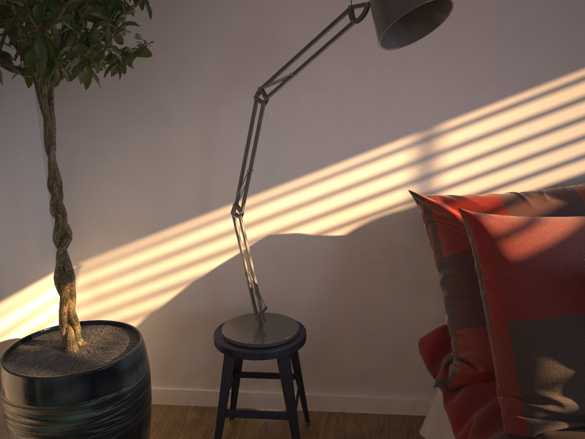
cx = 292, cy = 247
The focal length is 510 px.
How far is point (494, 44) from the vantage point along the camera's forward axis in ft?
5.82

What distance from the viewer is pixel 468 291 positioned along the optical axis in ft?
5.18

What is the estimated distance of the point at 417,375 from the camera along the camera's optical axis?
6.95ft

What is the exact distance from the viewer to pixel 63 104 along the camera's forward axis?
6.44 ft

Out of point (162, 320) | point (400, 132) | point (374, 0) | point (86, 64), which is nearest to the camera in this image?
point (374, 0)

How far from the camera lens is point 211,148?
6.42ft

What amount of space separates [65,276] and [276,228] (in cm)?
81

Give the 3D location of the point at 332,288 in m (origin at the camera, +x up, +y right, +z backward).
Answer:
(-0.17, 0.16, -2.05)

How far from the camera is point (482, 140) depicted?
1.86 meters

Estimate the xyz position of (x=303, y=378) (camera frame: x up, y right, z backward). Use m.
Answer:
(-0.56, 0.05, -2.17)

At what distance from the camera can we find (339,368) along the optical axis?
214 cm

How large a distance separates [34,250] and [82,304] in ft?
1.06

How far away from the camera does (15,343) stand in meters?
1.61

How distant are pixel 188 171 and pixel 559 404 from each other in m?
1.47

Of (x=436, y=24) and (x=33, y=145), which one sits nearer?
(x=436, y=24)

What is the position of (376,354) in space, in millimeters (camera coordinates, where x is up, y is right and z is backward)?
(-448, 349, -2111)

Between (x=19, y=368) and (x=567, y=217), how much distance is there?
165cm

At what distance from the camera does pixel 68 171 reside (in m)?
2.03

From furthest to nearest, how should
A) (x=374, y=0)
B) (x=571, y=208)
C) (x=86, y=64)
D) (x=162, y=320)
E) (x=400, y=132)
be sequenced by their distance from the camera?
(x=162, y=320)
(x=400, y=132)
(x=571, y=208)
(x=86, y=64)
(x=374, y=0)

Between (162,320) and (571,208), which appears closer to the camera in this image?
(571,208)

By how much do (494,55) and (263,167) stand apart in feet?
3.01

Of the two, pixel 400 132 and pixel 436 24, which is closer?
pixel 436 24

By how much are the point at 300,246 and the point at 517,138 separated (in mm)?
901
